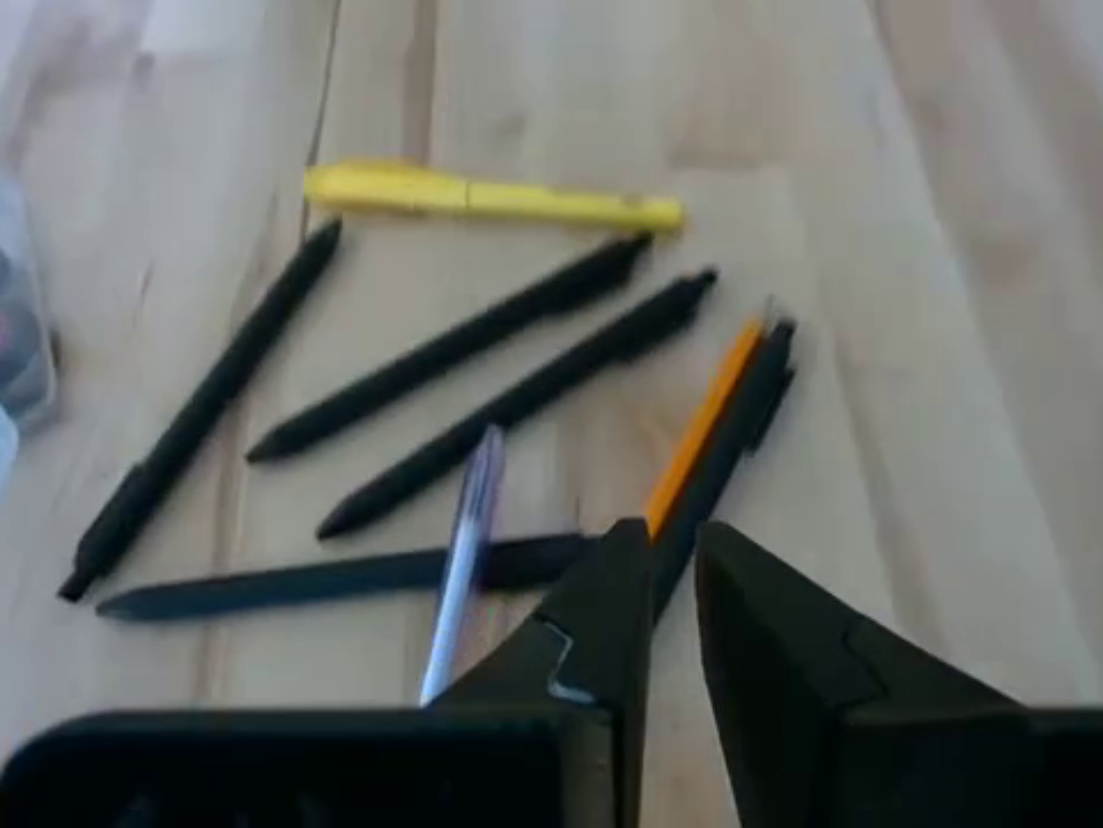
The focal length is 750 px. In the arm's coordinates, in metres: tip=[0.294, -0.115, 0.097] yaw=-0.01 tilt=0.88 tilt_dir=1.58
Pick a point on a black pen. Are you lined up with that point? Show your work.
Black pen: at (155, 472)
Where the gripper would land if it went straight down: (650, 701)
Offset right in the image ≈ -0.163 m
Offset up in the image ≈ 0.071 m
Image right, in the arm's axes = (cos(yaw), sin(yaw)) = (cos(-0.01), sin(-0.01)) = (1.000, -0.010)
Image up, in the arm's axes = (-sin(yaw), cos(yaw)) = (0.010, 1.000)
Move = offset right × image right + offset up × image up = -0.163 × (1.000, -0.010) + 0.071 × (0.010, 1.000) = (-0.162, 0.073) m
Goal = tip + move = (0.294, -0.115) + (-0.162, 0.073) = (0.132, -0.042) m
Distance to move = √((-0.162)² + 0.073²) = 0.178 m
Lined up (within 0.02 m)? 0.178 ≥ 0.02, so no
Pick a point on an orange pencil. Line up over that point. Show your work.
Orange pencil: at (722, 387)
Where the gripper would land if it went straight down: (650, 701)
Offset right in the image ≈ 0.027 m
Offset up in the image ≈ 0.098 m
Image right, in the arm's axes = (cos(yaw), sin(yaw)) = (cos(-0.01), sin(-0.01)) = (1.000, -0.010)
Image up, in the arm's axes = (-sin(yaw), cos(yaw)) = (0.010, 1.000)
Move = offset right × image right + offset up × image up = 0.027 × (1.000, -0.010) + 0.098 × (0.010, 1.000) = (0.028, 0.098) m
Goal = tip + move = (0.294, -0.115) + (0.028, 0.098) = (0.322, -0.017) m
Distance to move = √(0.028² + 0.098²) = 0.102 m
Already lined up (within 0.02 m)? 0.102 ≥ 0.02, so no
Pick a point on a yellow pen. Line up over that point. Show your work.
Yellow pen: at (355, 185)
Where the gripper would land if it went straight down: (650, 701)
Offset right in the image ≈ -0.116 m
Offset up in the image ≈ 0.202 m
Image right, in the arm's axes = (cos(yaw), sin(yaw)) = (cos(-0.01), sin(-0.01)) = (1.000, -0.010)
Image up, in the arm's axes = (-sin(yaw), cos(yaw)) = (0.010, 1.000)
Move = offset right × image right + offset up × image up = -0.116 × (1.000, -0.010) + 0.202 × (0.010, 1.000) = (-0.114, 0.203) m
Goal = tip + move = (0.294, -0.115) + (-0.114, 0.203) = (0.180, 0.088) m
Distance to move = √((-0.114)² + 0.203²) = 0.233 m
Already lined up (within 0.02 m)? 0.233 ≥ 0.02, so no
